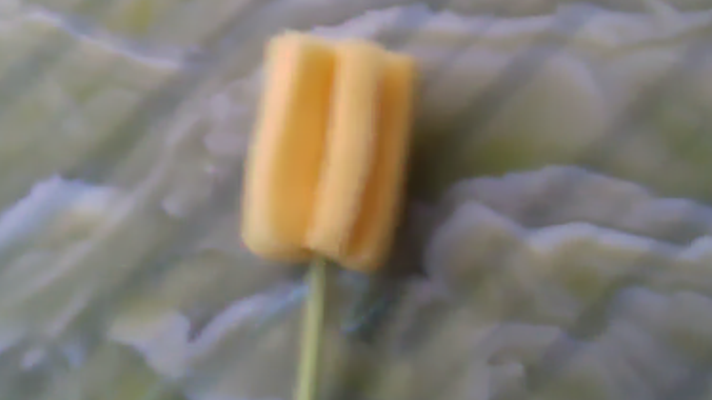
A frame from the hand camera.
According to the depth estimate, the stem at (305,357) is 289 mm from the camera.
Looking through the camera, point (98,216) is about 315 mm away.
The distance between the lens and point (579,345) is 294 mm.
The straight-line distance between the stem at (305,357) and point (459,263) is 61 mm.
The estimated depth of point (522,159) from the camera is 298 mm.
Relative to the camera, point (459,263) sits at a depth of 300 mm.
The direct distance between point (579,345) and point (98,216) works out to 175 mm.
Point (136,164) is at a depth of 314 mm.
